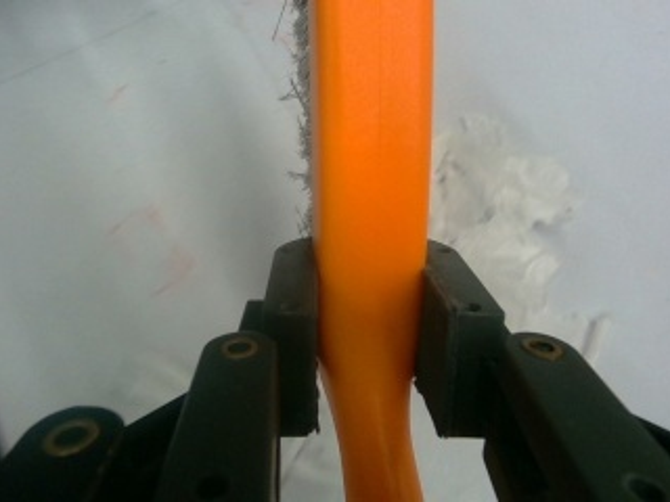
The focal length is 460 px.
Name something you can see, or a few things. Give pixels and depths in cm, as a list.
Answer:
- handle [371, 210]: 8.7 cm

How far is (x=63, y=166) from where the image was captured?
0.792 feet

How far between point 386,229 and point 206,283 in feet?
0.519

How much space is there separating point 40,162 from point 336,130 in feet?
0.743

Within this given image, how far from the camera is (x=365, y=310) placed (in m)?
0.090

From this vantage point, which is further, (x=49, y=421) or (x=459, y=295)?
(x=459, y=295)

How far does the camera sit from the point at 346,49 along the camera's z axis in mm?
81

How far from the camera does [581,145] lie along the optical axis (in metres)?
0.246

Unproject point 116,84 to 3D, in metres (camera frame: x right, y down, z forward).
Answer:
(-0.125, -0.095, 0.254)

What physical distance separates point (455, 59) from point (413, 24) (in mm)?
199

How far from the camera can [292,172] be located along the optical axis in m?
0.242

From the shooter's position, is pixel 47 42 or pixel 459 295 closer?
pixel 459 295

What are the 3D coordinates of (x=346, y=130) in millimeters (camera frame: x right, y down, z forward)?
(2, -22, 84)

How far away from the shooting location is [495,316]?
0.075 m

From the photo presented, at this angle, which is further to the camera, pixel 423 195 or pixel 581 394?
pixel 423 195

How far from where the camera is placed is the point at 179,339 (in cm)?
21.9

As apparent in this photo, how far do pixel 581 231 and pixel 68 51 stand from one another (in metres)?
0.302

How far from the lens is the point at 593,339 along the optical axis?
221 mm
